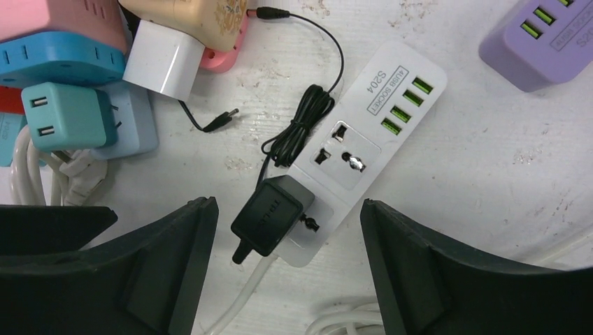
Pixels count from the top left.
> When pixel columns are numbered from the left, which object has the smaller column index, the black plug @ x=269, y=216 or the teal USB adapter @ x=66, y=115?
The teal USB adapter.
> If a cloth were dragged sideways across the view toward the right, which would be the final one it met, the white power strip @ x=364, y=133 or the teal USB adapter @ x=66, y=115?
The white power strip.
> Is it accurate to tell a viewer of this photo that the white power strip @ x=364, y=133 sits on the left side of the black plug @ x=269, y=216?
No.
